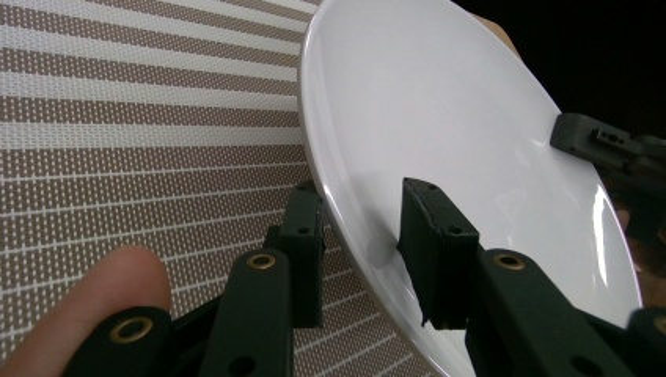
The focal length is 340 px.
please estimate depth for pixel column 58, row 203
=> 12.2 cm
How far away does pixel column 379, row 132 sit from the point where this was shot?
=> 14.3 cm
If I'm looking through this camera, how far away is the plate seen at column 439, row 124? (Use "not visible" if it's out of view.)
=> 17.6 cm
